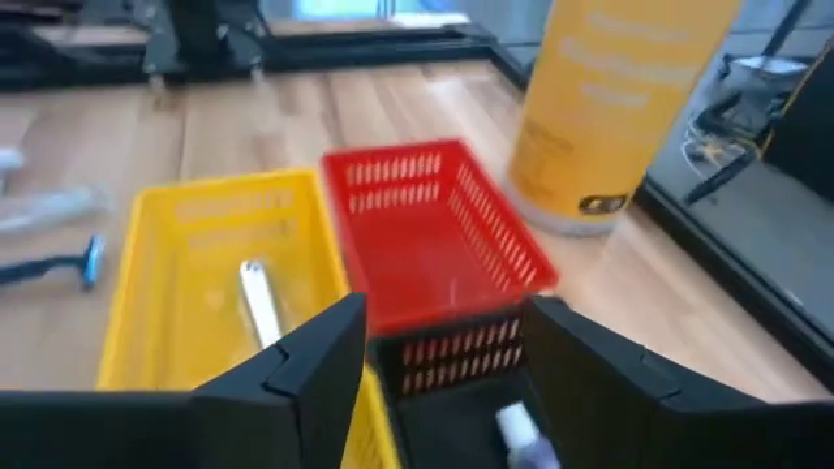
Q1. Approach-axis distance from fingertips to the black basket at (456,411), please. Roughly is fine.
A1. 9 cm

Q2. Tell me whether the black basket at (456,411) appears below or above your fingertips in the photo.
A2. below

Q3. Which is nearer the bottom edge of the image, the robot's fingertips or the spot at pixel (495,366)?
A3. the spot at pixel (495,366)

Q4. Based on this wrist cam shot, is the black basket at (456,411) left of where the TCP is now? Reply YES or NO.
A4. NO

